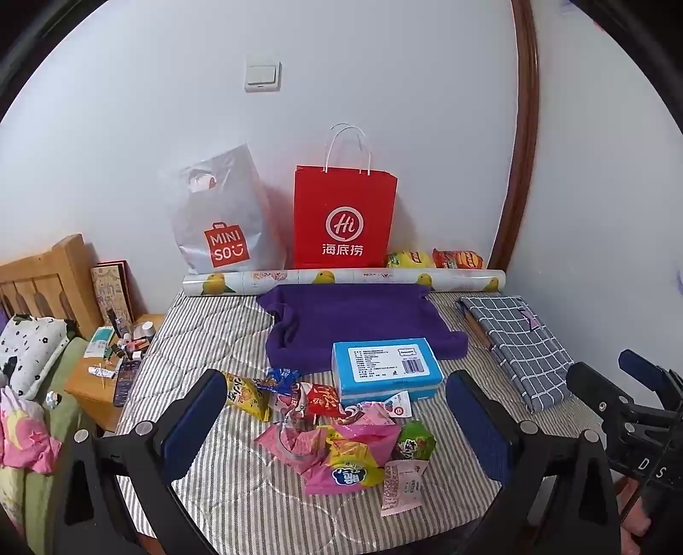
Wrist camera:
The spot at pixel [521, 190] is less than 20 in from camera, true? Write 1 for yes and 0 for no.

0

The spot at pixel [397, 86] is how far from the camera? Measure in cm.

51.4 cm.

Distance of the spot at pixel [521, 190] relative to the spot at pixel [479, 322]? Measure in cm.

51.8 cm.

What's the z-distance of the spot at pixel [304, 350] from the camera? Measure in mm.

409 mm.

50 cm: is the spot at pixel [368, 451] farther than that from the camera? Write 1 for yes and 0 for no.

0

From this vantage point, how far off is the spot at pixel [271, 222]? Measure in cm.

56.5 cm.

